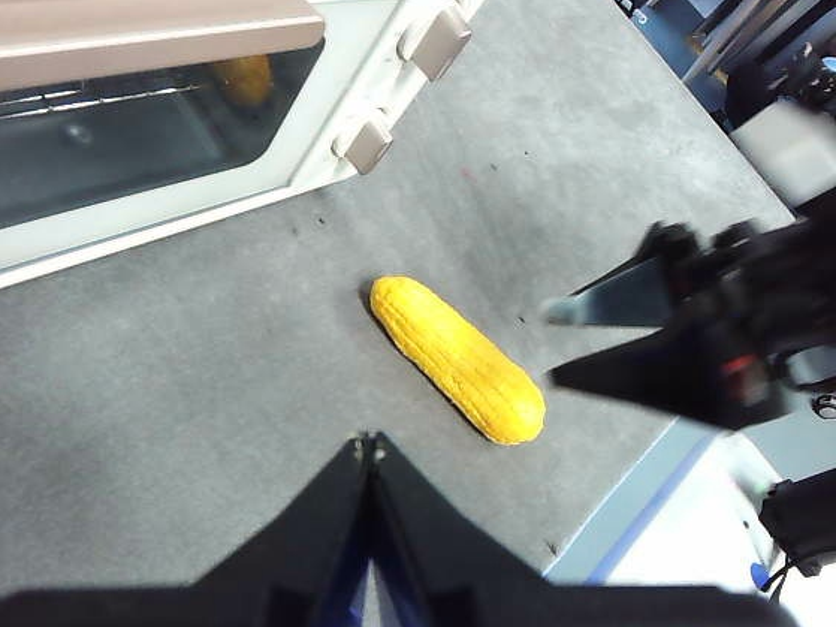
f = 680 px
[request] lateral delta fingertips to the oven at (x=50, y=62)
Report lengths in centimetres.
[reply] 7.9 left
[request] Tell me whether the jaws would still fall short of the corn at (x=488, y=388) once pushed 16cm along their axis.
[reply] Yes.
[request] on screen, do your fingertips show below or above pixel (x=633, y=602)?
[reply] Above.
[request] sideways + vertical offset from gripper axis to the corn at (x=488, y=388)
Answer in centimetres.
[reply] 7.0 right / 11.0 down
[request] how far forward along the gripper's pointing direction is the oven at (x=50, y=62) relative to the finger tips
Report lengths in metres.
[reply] 0.074
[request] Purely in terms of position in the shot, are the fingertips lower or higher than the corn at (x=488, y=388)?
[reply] Lower.
